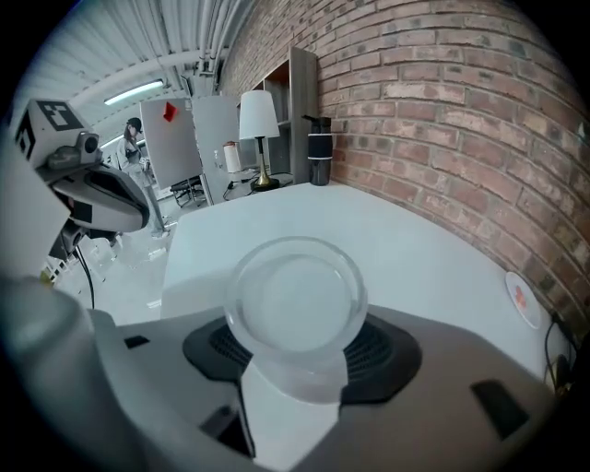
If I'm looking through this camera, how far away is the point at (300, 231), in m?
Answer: 0.284 m
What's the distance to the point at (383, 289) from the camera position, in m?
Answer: 0.171 m
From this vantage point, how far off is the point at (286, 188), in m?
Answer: 0.509 m
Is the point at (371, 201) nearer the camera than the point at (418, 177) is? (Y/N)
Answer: N
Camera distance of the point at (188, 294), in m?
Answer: 0.165 m
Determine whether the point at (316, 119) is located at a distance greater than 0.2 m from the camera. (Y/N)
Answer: Y
